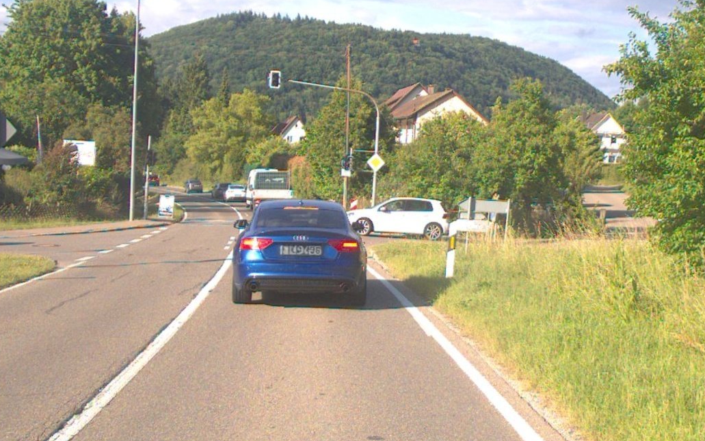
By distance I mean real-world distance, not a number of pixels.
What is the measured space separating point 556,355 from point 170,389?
3368 millimetres

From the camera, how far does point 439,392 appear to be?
8.62 meters

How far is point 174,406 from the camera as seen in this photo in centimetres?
789

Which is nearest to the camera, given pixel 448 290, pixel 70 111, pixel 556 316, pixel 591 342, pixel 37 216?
pixel 591 342

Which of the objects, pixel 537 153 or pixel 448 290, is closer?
pixel 448 290

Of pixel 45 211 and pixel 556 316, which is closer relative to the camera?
pixel 556 316

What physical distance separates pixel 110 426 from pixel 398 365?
3419 millimetres

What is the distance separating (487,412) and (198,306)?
725cm

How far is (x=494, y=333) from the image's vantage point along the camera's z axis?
11.3m

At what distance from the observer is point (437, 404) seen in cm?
815

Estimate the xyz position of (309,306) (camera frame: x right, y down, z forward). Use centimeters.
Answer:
(-57, 108, 1465)

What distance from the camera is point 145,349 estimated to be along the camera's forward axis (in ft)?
34.5

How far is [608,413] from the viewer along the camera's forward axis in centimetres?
720

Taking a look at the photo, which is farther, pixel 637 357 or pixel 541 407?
pixel 637 357

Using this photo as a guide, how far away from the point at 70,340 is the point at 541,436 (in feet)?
18.9

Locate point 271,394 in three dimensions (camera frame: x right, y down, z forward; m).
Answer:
(-0.60, 1.25, 8.38)

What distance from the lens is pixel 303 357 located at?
10.2 metres

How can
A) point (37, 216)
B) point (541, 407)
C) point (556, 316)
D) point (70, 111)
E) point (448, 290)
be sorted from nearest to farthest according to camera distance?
point (541, 407)
point (556, 316)
point (448, 290)
point (37, 216)
point (70, 111)

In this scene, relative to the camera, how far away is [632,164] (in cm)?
1591

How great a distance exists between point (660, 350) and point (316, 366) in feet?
9.96

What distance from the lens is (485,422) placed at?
7432 millimetres

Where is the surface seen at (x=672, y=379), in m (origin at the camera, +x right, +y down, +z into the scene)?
(2.31, 1.09, 7.94)

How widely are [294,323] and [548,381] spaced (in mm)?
4674
